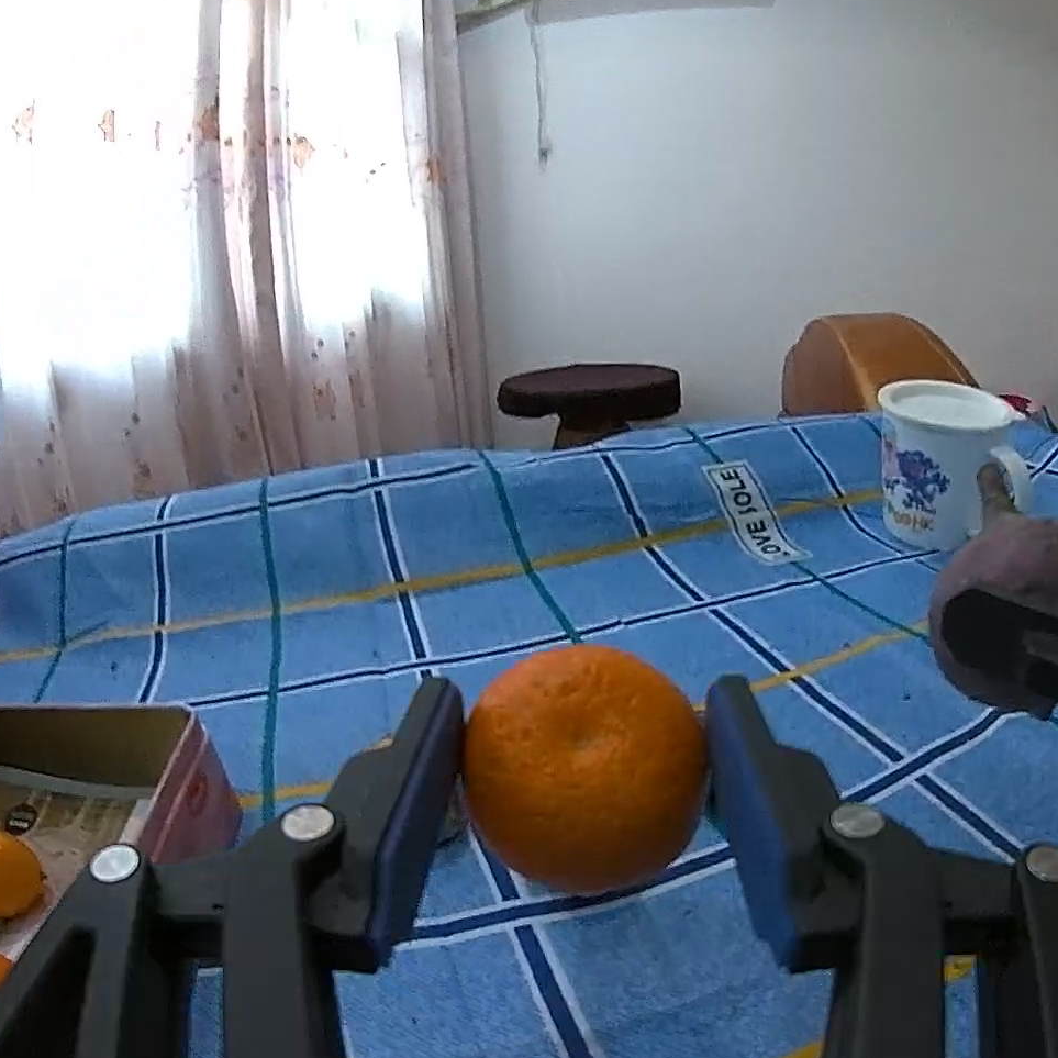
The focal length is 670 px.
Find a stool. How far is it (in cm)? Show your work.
Location: (599, 400)
Edge pixels: (508, 416), (679, 387)
Apparent span = √((679 − 508)² + (416 − 387)²) = 173 px
True span ≈ 55.9 cm
Distance from the camera = focal length × true span ÷ apparent span = 670 × 55.9 ÷ 173 = 216.5 cm
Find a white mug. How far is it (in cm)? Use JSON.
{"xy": [940, 430], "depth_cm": 37.1}
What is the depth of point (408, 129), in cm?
189.7
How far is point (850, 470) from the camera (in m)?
0.475
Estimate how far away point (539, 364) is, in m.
2.595
